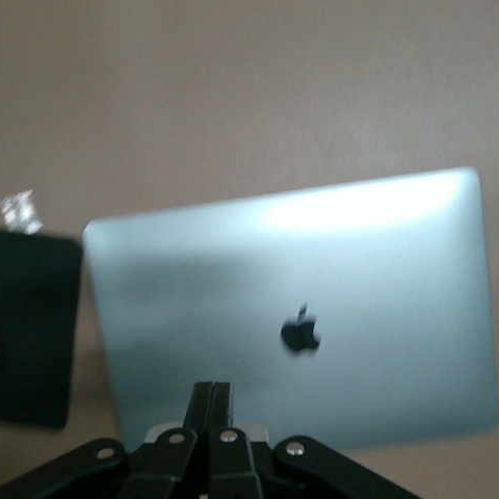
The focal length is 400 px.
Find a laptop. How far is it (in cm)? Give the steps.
Pixel: (334, 300)
Edge pixels: (106, 350), (488, 296)
Size in the image = sqrt((488 - 106)**2 + (350 - 296)**2) = 386 px
True size ~ 30.5 cm
Distance from the camera = focal length * true size / size in the image = 400 * 30.5 / 386 = 31.6 cm
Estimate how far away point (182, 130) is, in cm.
30.8
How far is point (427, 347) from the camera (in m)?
0.319
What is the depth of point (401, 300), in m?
0.315
